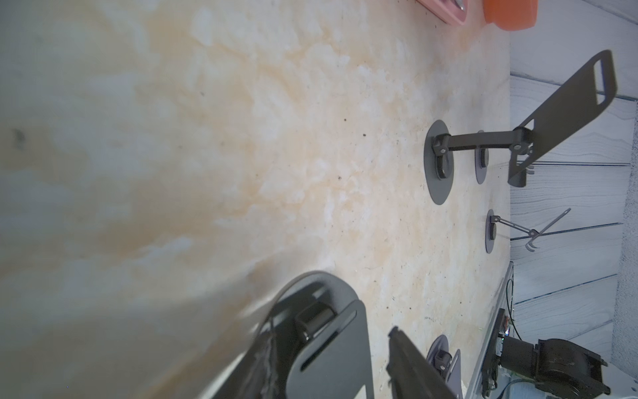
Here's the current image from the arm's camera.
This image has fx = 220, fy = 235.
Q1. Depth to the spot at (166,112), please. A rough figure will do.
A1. 8cm.

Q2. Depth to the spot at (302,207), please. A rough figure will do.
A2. 12cm.

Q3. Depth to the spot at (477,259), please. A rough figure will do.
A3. 38cm.

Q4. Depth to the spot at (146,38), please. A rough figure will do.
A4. 7cm.

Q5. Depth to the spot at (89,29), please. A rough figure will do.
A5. 6cm.

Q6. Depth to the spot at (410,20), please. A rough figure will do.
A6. 19cm.

